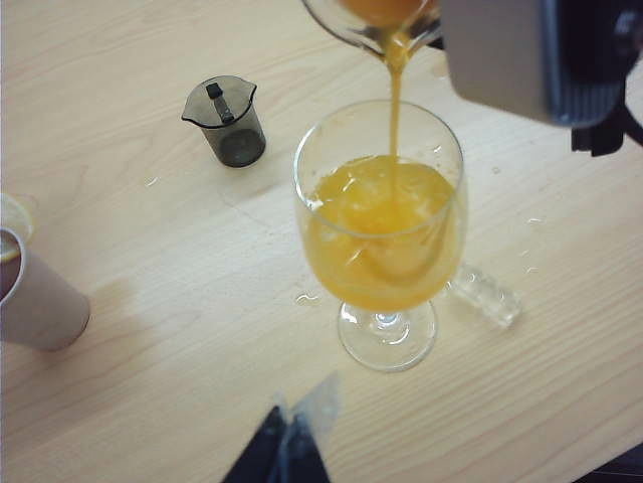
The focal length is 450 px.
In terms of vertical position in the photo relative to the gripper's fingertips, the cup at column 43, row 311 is further up.
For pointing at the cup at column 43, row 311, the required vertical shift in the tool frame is down.
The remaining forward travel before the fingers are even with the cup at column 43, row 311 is 20 cm.
